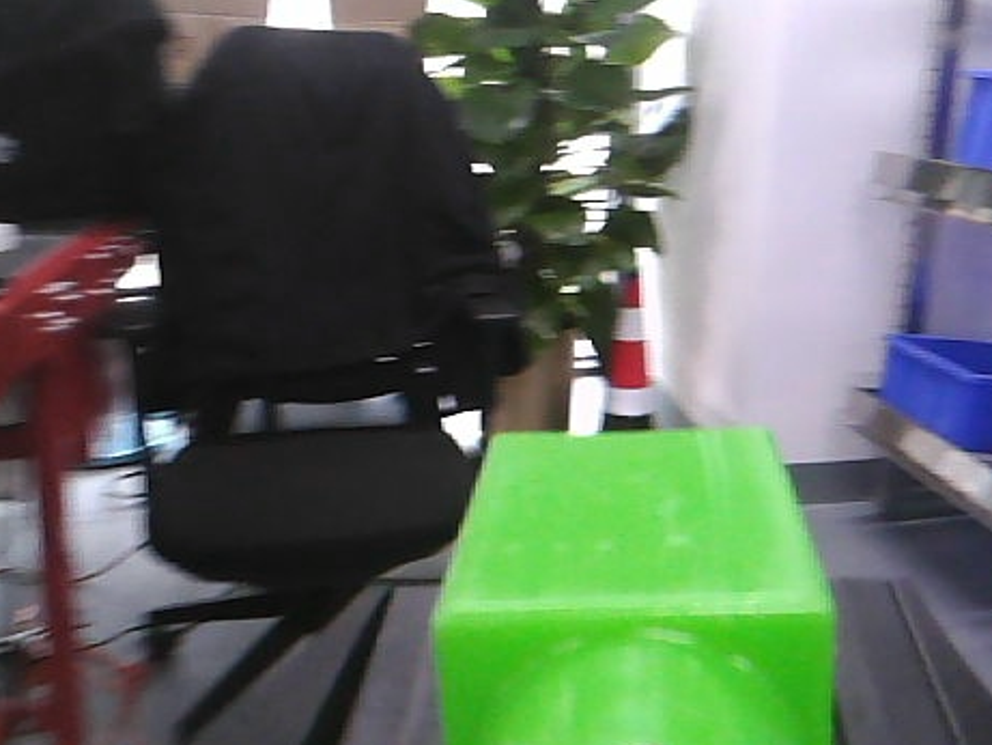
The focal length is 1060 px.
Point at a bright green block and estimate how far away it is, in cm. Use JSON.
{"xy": [629, 526], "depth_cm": 9.1}
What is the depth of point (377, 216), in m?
1.84
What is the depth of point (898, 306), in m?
2.53
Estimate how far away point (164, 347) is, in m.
1.75
